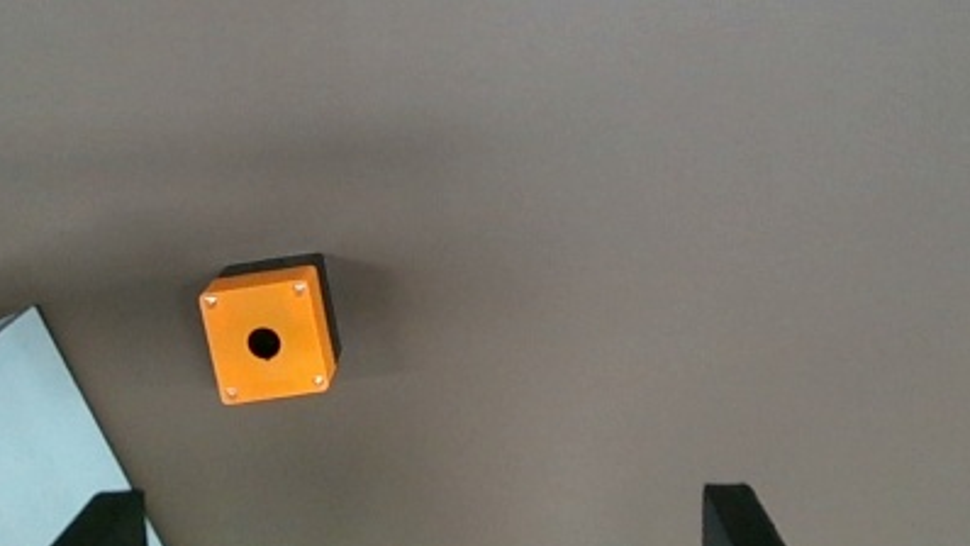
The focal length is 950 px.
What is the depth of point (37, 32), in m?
0.633
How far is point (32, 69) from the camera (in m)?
0.637
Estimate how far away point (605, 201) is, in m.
0.653
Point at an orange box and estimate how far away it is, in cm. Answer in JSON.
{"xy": [269, 318], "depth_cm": 60.6}
